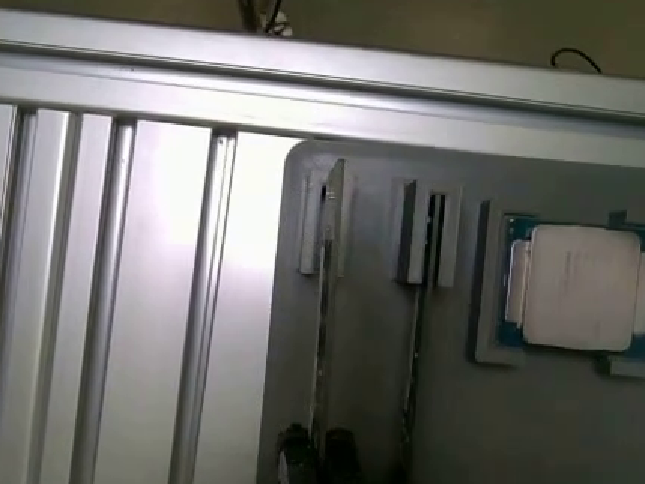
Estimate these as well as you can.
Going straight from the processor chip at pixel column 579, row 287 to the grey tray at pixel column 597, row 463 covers 2.7 inches.
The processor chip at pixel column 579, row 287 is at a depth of 8.3 inches.
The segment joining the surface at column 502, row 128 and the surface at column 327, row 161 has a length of 2.7 inches.
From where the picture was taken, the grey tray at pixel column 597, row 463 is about 8.8 inches away.
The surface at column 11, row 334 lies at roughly 8.7 inches from the camera.
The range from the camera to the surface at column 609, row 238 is 8.4 inches.
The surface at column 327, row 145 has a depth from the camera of 8.9 inches.
